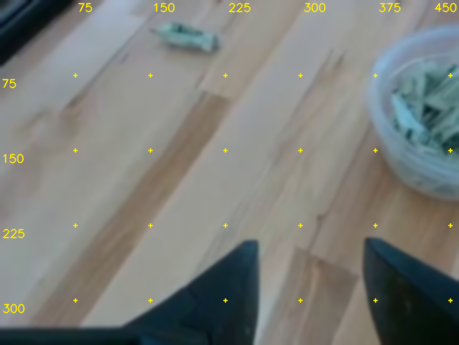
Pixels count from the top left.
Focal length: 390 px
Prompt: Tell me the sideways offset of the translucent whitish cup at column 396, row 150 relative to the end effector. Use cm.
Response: Roughly 4.9cm right for the translucent whitish cup at column 396, row 150.

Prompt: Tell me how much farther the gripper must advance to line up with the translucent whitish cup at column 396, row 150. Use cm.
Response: It's 9.4cm.

